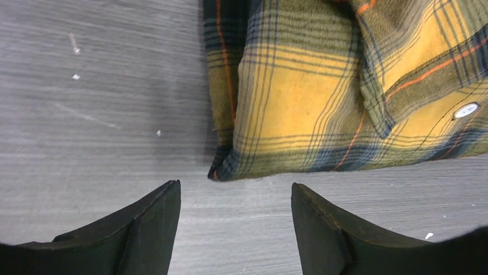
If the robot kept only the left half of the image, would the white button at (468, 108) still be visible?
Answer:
No
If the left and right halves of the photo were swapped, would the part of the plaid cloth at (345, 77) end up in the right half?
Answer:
No
